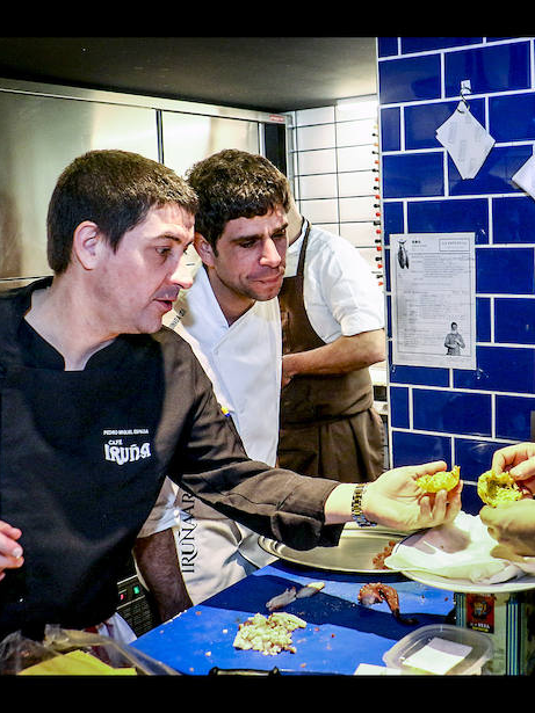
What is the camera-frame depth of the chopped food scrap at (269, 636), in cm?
133.8
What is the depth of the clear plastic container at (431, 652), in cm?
125.7
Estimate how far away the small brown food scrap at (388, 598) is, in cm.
146.2
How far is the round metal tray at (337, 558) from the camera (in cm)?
168.8
